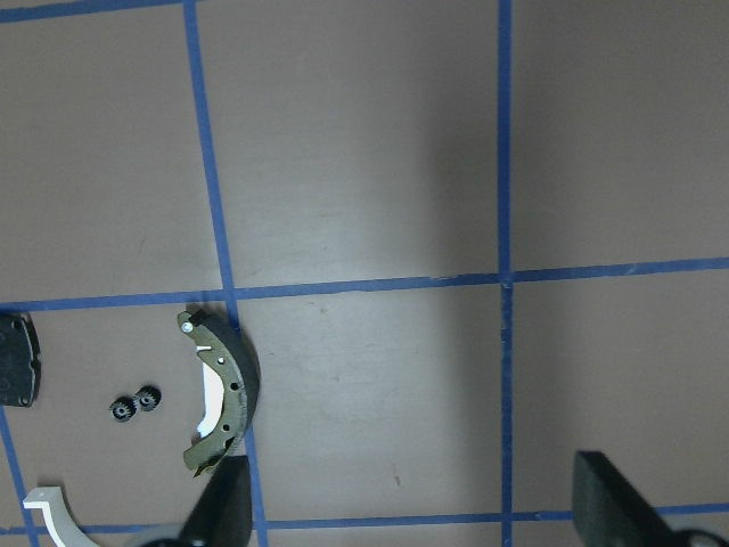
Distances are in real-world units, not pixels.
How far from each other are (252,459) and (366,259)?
0.776 feet

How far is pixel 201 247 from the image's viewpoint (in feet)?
1.45

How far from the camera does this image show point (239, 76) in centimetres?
39.2

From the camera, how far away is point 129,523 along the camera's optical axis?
559mm

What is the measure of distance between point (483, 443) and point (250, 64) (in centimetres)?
38.4

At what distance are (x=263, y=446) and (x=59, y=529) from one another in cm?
21.4

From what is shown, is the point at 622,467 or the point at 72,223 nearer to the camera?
the point at 72,223

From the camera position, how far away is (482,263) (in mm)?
439

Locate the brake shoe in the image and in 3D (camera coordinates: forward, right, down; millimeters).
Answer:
(223, 386), at (456, -129, 96)

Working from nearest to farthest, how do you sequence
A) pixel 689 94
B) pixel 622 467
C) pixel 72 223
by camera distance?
1. pixel 689 94
2. pixel 72 223
3. pixel 622 467

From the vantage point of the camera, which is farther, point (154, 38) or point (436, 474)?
point (436, 474)

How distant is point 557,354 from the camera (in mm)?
465

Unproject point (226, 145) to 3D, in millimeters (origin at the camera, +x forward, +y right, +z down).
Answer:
(411, -114, -100)

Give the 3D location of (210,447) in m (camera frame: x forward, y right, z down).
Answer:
(0.472, -0.145, 0.152)

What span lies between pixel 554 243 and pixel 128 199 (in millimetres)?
346

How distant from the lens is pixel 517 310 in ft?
1.48

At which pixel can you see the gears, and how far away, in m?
(149, 397), 0.485 m

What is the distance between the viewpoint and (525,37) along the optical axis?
0.38 m

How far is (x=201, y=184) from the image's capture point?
0.42m
